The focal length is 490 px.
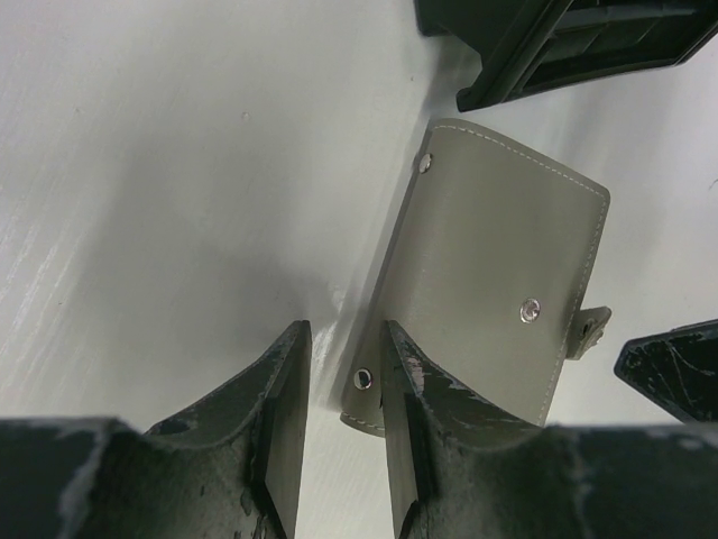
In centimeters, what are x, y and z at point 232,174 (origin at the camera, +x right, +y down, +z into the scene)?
(-3.4, -2.6, 13.1)

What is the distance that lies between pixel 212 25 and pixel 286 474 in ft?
0.355

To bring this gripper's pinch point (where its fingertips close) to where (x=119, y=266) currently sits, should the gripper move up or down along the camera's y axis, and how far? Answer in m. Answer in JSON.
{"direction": "up", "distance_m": 0.020}

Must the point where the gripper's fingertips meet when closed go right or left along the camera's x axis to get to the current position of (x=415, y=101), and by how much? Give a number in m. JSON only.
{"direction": "right", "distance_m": 0.024}

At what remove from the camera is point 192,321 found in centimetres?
13.2

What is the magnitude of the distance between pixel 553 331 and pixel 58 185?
6.38 inches

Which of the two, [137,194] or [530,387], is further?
[530,387]

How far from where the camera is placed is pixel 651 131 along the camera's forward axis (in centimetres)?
24.6

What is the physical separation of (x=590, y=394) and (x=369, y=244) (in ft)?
0.550

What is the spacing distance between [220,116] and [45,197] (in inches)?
1.82

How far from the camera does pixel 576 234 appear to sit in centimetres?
17.6

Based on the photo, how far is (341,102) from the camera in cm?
14.6

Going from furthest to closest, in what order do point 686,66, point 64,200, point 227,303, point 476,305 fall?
1. point 686,66
2. point 476,305
3. point 227,303
4. point 64,200

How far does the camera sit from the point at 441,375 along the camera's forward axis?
99 millimetres

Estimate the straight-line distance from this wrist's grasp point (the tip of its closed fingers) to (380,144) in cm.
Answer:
6.1

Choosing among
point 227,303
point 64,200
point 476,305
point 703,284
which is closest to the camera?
point 64,200

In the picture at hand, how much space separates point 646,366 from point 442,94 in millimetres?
107

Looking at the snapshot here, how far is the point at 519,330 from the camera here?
17.4cm

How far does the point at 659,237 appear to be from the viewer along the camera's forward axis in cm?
26.8

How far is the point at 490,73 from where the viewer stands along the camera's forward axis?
129 millimetres

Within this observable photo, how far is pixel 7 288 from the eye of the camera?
10.7cm

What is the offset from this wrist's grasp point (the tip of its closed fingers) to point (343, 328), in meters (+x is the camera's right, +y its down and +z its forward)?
(0.000, 0.000, 0.011)

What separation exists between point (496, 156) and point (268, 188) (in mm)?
76

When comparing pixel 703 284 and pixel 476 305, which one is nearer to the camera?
pixel 476 305

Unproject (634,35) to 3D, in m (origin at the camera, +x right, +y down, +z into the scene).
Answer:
(0.090, -0.077, 0.159)

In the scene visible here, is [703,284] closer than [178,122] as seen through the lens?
No

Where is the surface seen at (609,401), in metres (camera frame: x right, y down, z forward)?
(0.137, 0.072, 0.266)
